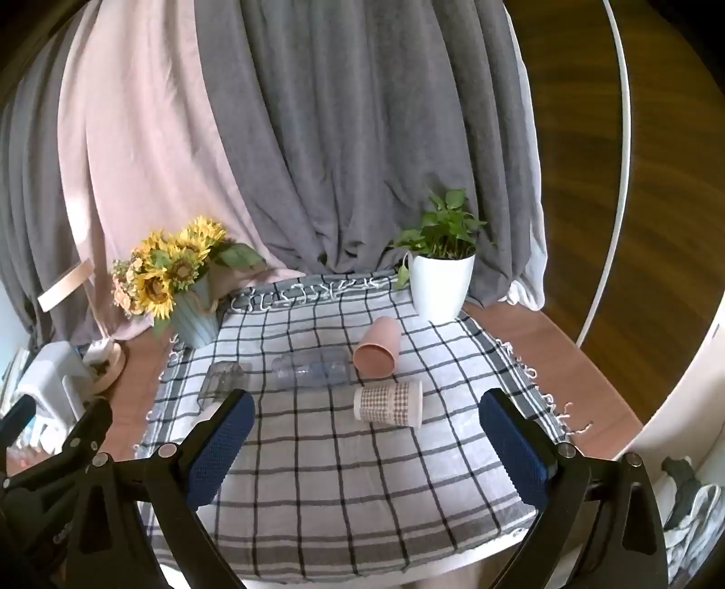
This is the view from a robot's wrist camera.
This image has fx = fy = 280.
Is the surface at (511, 370) less than 0.71 m away from where the picture was taken? Reply YES or NO.
YES
Is the surface at (390, 250) less than 1.5 m away from where the picture was taken? Reply YES or NO.
YES
Is the surface at (464, 325) less than 1.1 m away from where the picture was taken? Reply YES or NO.
YES
Is the surface at (138, 328) less than 0.2 m away from where the picture was taken? Reply YES or NO.
NO
Is the surface at (263, 414) less than 0.3 m away from where the picture was taken? Reply YES or NO.
NO
Is the surface at (194, 481) less than 0.09 m away from where the picture was taken? Reply YES or NO.
YES
